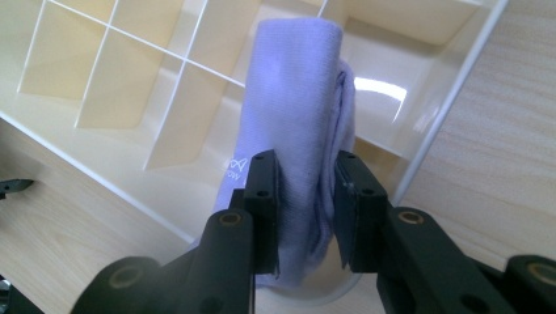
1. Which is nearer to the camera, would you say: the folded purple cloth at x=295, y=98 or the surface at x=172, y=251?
The folded purple cloth at x=295, y=98.
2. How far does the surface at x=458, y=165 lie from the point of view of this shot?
Approximately 15.4 centimeters.
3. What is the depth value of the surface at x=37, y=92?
Approximately 19.7 centimeters.
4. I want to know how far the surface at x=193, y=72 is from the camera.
Approximately 15.5 centimeters.
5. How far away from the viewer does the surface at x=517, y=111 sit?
Approximately 14.5 centimeters.
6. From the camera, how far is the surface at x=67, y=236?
Approximately 24.5 centimeters.
